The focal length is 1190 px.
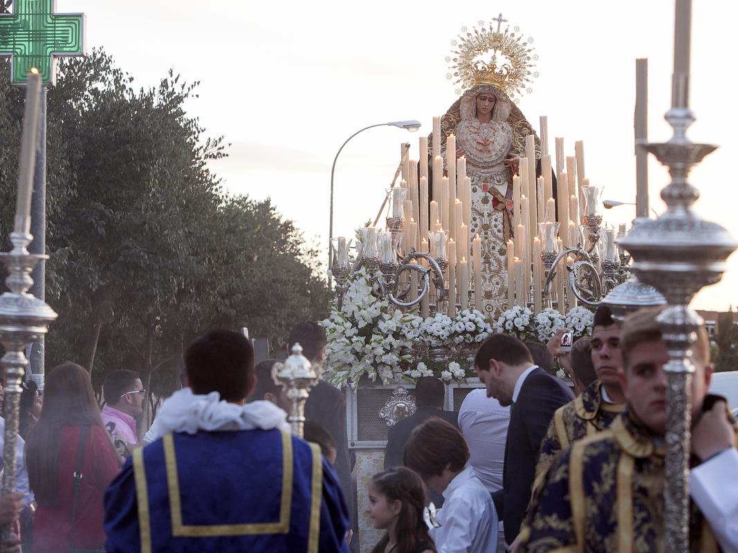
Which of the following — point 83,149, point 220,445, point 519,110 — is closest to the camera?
point 220,445

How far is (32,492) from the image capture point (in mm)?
6959

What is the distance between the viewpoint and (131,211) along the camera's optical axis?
74.0ft

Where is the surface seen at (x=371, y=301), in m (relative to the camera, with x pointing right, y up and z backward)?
(0.02, -0.21, -10.05)

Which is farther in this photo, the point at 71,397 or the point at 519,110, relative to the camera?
the point at 519,110

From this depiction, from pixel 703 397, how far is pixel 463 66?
12.3 meters

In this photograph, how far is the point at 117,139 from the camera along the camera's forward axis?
71.9 feet

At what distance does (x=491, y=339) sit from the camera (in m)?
6.22

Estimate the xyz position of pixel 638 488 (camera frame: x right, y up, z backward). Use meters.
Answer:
(0.63, -0.50, -2.78)

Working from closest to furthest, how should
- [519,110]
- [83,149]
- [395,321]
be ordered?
[395,321] → [519,110] → [83,149]

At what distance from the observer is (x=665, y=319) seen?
2.56m

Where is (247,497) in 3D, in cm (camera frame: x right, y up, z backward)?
(-37, -67, -362)

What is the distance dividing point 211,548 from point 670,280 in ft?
5.68

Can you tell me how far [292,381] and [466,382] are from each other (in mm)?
6067

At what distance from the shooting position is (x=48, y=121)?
2033cm

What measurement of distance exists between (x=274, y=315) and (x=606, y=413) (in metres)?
28.1

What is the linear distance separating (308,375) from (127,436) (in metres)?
4.14

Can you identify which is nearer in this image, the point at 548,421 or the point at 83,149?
the point at 548,421

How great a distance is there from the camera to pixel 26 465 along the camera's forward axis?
620 centimetres

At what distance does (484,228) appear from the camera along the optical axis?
14.0m

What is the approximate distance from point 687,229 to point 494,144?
11.7m

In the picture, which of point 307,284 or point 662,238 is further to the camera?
point 307,284

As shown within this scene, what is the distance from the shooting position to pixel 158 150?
22.3 meters
